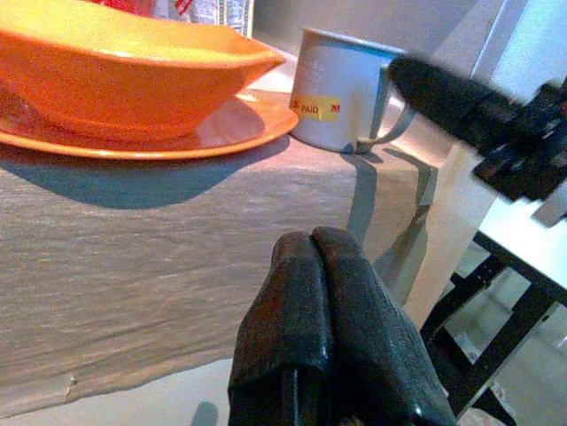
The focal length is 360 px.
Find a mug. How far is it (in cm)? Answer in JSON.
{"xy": [341, 84], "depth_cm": 25.2}
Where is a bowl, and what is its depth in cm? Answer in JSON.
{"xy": [103, 71], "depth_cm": 13.8}
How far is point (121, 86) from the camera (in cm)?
14.7
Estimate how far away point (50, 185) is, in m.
0.165
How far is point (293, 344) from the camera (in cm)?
5.7
